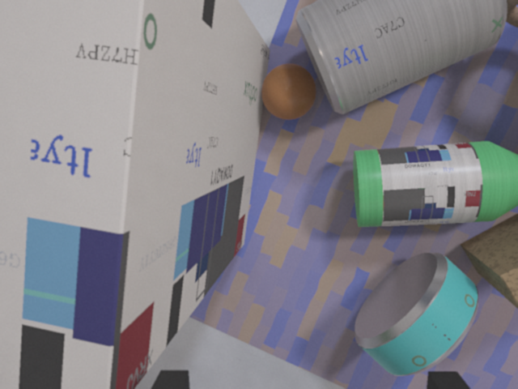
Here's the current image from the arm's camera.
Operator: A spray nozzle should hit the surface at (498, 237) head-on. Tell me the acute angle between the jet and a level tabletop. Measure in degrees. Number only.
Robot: 0
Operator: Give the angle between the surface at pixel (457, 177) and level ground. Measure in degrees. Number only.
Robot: 14
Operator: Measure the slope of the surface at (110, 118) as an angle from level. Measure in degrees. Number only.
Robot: 0
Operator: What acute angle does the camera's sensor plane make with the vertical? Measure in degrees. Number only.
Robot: 78
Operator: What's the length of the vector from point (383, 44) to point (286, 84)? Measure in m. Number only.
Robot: 0.070
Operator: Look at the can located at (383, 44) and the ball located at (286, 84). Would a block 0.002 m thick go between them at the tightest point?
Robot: yes
